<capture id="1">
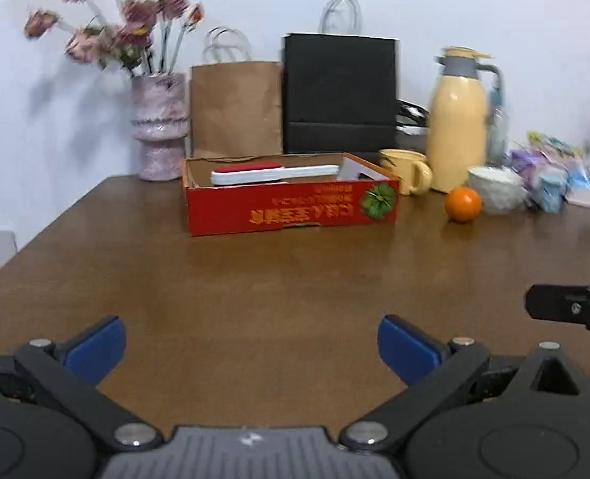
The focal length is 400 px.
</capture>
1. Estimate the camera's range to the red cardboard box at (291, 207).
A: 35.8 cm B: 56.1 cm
B
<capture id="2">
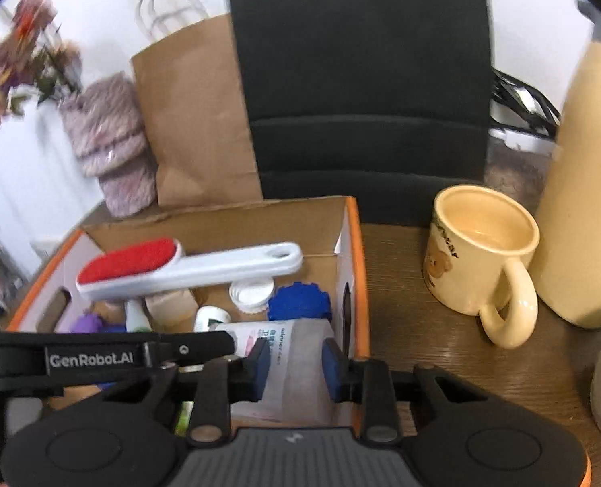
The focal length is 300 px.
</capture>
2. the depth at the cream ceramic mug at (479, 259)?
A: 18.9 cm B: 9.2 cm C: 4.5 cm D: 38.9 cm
A
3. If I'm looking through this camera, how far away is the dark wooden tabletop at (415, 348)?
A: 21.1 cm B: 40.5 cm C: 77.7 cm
A
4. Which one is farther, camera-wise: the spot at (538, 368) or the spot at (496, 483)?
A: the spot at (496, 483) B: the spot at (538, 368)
B
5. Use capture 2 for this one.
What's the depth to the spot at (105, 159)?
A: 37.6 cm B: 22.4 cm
A
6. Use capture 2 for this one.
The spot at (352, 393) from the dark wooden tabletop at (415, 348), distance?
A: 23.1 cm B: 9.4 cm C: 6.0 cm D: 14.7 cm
D
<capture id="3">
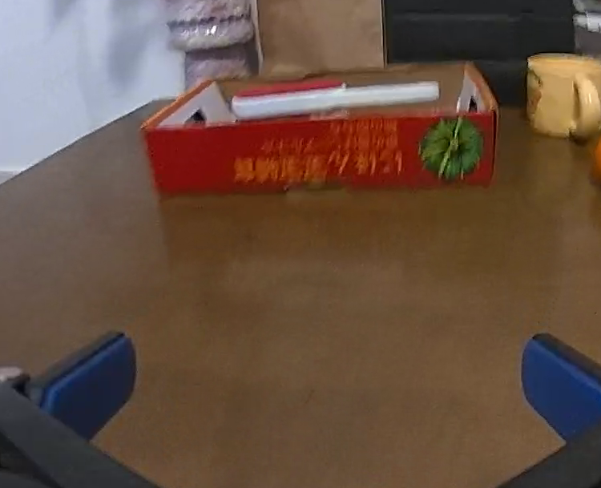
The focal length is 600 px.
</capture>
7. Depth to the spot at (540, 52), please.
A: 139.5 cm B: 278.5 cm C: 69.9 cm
C
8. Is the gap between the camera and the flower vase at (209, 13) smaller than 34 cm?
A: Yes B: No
B
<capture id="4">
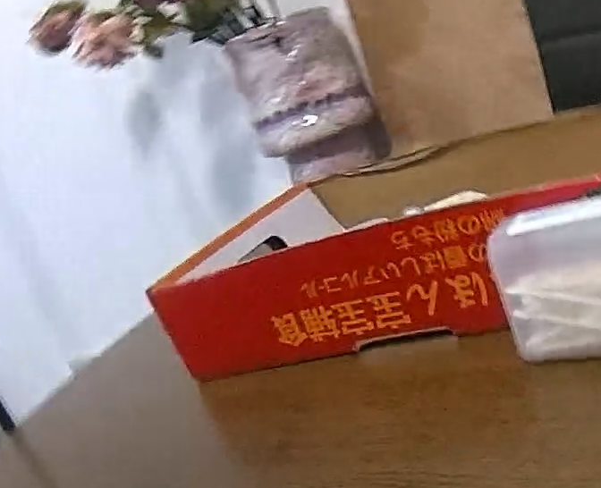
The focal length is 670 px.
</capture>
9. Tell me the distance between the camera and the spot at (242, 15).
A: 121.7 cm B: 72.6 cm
B
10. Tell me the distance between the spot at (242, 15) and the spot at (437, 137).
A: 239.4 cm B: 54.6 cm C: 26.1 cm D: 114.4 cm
C
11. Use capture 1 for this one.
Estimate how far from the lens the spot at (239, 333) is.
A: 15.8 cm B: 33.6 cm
B
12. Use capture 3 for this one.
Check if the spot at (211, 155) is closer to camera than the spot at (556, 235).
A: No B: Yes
A
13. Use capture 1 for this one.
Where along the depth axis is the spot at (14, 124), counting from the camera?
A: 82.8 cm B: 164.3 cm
A
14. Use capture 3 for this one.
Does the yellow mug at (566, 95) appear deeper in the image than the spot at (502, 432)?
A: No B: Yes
B
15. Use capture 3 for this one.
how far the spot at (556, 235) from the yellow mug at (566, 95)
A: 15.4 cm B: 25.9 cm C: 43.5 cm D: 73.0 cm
B
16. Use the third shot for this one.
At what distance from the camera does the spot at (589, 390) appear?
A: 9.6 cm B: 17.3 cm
A
